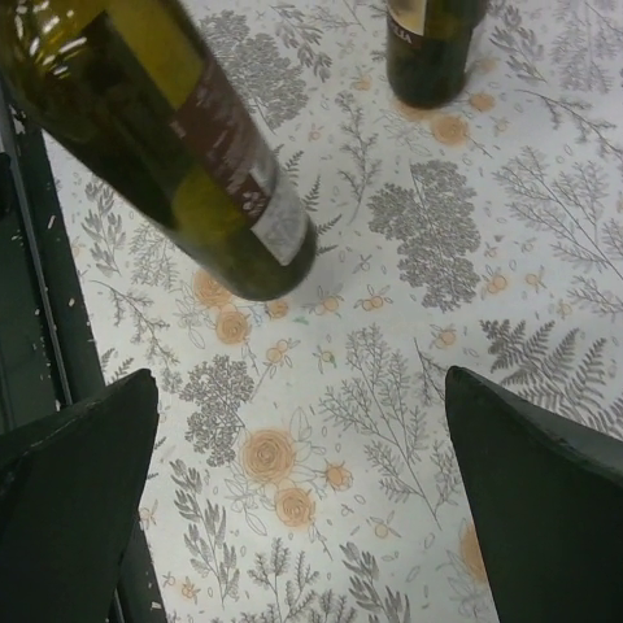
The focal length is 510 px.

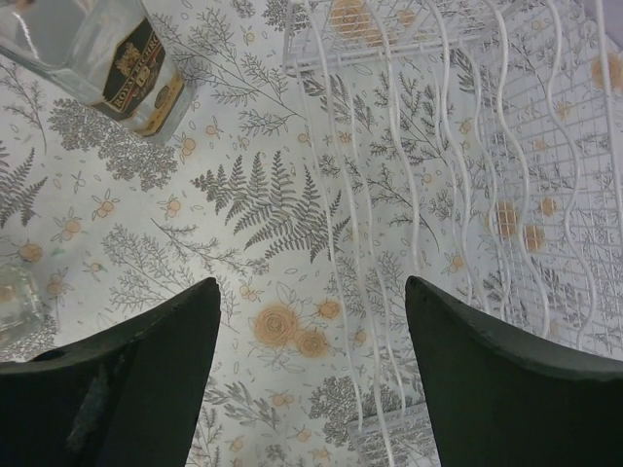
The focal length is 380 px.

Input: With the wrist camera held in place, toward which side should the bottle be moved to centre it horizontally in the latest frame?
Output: right
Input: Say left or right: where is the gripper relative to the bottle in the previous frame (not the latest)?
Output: right
